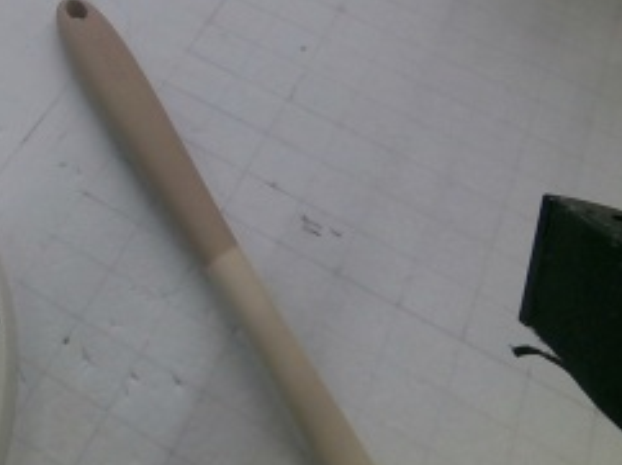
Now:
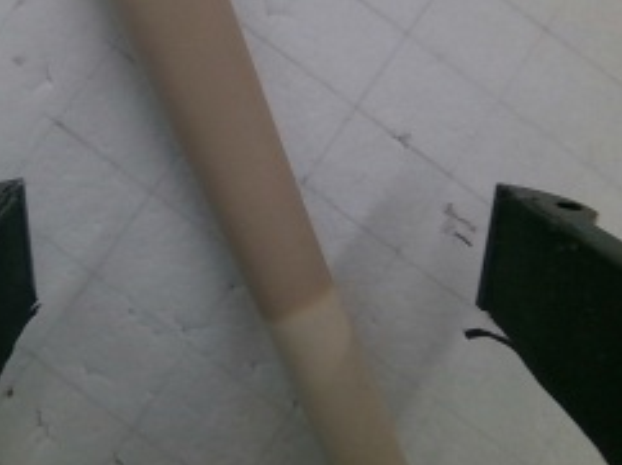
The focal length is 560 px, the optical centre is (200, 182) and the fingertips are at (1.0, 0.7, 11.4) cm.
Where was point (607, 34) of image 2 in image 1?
[373, 125]
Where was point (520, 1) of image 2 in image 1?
[324, 113]
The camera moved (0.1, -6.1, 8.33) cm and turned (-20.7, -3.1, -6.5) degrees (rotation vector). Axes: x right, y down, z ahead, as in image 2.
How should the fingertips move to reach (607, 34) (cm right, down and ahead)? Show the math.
Match in image 1: (373, 125)
Lens distortion: small
Without the rotation = (373, 125) rotated by (20.7, 3.1, 6.5) degrees = (446, -75)
Shift in x = 446 - 607 = -161 px
Pixels from centre = 446 - 200 = 246 px
Depth = (focal length × move right - pixels from centre × move ahead) / shift = (560 × 0.1 - 246 × 8.33) / (-161) = (56 - 2049.18) / (-161) = -1993.18 / (-161) = 12.4 cm
Right of the camera = (x - centre x) × depth / focal length = (607 - 200) × 12.4 / 560 = 9.0 cm
Down from the camera = (y - centre y) × depth / focal length = (34 - 182) × 12.4 / 560 = -3.3 cm
From the fingertips = (right, down, depth) - fingertips = (9.0, -3.3, 12.4) - (1.0, 0.7, 11.4) = (8.0, -4.0, 1.0) cm
Between the fingers? no
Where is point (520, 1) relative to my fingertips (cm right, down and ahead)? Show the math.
Match in image 1: (324, 113)
Lens distortion: small
Without the rotation = (324, 113) rotated by (20.7, 3.1, 6.5) degrees = (394, -95)
Shift in x = 394 - 520 = -126 px
Pixels from centre = 394 - 200 = 194 px
Depth = (focal length × move right - pixels from centre × move ahead) / shift = (560 × 0.1 - 194 × 8.33) / (-126) = (56 - 1616.02) / (-126) = -1560.02 / (-126) = 12.4 cm
Right of the camera = (x - centre x) × depth / focal length = (520 - 200) × 12.4 / 560 = 7.1 cm
Down from the camera = (y - centre y) × depth / focal length = (1 - 182) × 12.4 / 560 = -4.0 cm
From the fingertips = (right, down, depth) - fingertips = (7.1, -4.0, 12.4) - (1.0, 0.7, 11.4) = (6.1, -4.7, 1.0) cm
Between the fingers? no
